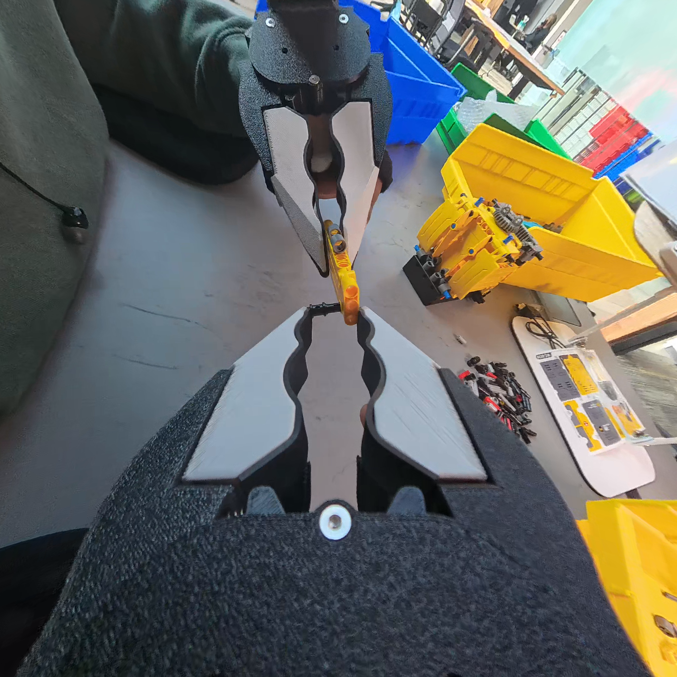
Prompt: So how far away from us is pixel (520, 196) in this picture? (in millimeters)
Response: I'd estimate 512 millimeters.

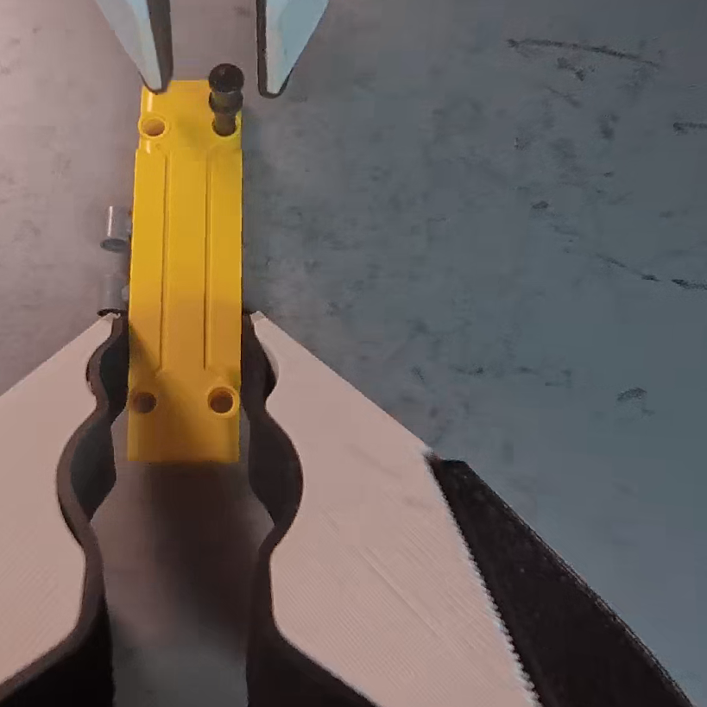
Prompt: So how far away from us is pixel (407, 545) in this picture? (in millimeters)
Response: I'd estimate 86 millimeters.

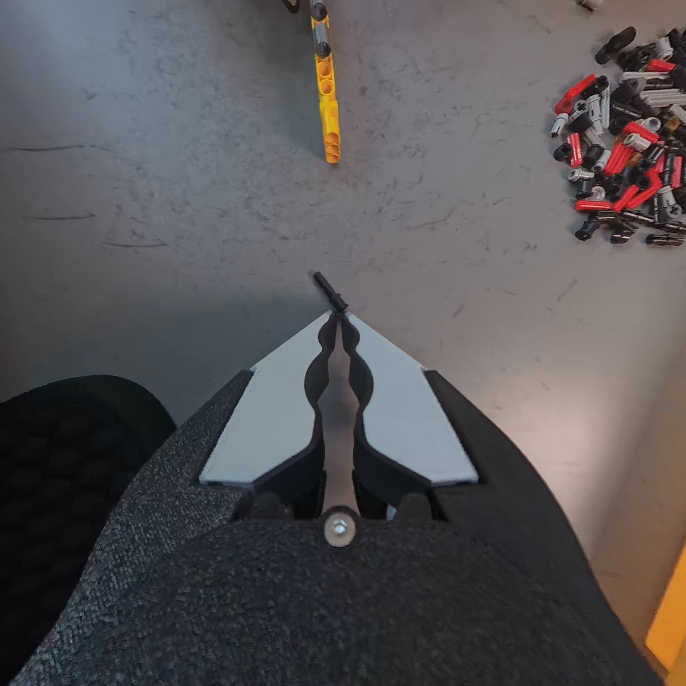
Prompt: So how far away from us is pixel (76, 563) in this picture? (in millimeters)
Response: I'd estimate 138 millimeters.

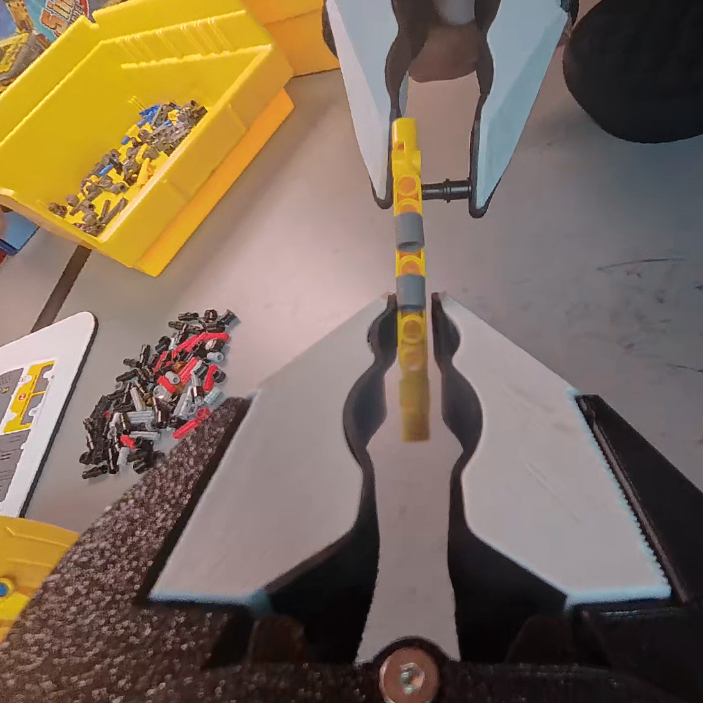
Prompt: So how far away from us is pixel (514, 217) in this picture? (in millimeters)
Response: I'd estimate 256 millimeters.

